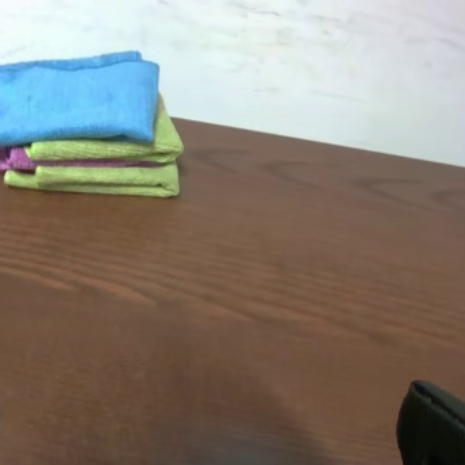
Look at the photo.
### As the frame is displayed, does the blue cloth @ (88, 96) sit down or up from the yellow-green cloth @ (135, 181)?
Up.

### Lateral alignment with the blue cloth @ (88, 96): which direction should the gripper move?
Left.

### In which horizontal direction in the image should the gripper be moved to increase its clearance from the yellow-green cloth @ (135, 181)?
Right.

